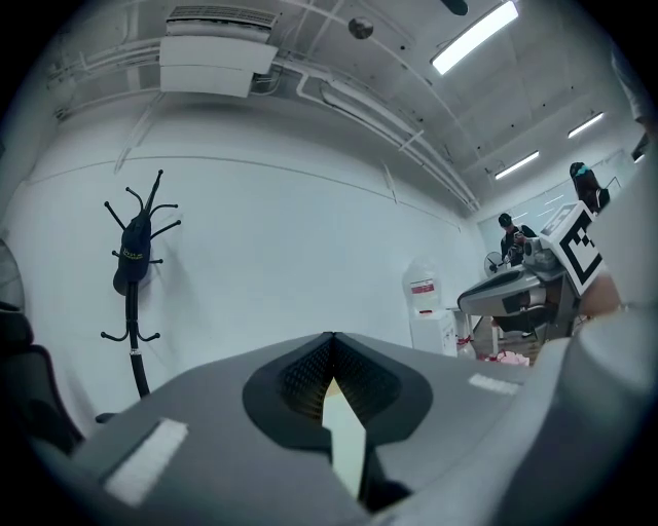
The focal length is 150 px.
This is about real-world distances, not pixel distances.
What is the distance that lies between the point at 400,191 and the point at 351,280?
152.2 centimetres

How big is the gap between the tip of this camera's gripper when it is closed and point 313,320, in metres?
0.802

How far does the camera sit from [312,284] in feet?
2.985

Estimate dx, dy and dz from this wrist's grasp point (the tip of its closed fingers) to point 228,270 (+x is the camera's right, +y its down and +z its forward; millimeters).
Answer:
(-531, 6, 598)

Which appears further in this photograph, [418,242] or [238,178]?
[418,242]

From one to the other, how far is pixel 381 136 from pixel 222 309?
2.065 meters

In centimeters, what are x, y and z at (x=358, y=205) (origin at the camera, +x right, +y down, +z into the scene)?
(24.2, -47.5, 132.5)

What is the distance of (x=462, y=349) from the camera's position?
104.6 cm

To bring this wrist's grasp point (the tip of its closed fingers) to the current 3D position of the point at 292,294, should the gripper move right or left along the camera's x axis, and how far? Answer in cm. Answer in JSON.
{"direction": "left", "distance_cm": 22.2}

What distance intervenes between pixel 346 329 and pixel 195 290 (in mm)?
873

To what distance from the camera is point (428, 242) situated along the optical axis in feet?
5.920

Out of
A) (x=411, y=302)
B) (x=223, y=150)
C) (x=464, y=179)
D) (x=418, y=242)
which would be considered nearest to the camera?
(x=223, y=150)

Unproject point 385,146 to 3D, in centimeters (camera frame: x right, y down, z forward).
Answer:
(90.0, -188.9, 217.6)

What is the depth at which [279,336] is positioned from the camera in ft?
2.408

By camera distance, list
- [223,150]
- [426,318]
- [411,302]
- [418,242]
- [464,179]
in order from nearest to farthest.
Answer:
[223,150]
[426,318]
[411,302]
[418,242]
[464,179]

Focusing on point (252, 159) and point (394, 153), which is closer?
point (252, 159)

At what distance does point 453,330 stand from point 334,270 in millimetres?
1162

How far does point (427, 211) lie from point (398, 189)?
2.240 ft

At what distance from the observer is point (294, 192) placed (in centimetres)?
104.1

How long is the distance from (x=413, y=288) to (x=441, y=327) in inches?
15.29

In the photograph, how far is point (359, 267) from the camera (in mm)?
1123

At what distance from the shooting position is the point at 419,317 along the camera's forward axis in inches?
45.09

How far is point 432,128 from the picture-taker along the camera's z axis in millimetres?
2029

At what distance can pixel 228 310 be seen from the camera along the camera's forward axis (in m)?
0.655

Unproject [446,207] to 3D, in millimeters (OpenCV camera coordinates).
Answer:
(2541, -1151, 2854)

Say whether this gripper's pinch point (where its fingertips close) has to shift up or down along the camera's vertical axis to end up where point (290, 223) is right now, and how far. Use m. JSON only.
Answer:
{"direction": "up", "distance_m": 0.282}

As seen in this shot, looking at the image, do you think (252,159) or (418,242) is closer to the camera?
(252,159)
